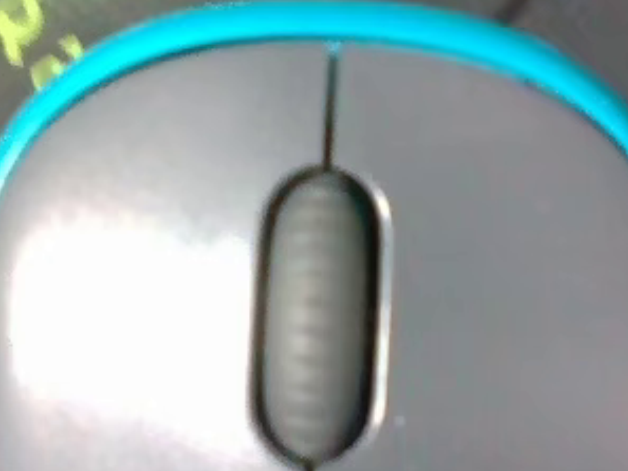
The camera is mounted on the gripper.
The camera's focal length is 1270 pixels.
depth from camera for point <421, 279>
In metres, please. The camera is 0.103 m from point <421, 279>.
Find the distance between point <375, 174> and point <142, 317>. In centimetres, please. ~2.2 cm
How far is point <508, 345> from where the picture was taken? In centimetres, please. The depth is 10.3 cm.
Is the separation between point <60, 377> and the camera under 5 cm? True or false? false
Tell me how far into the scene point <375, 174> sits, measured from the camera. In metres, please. Roughly 0.103 m.
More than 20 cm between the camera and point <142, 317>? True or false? false
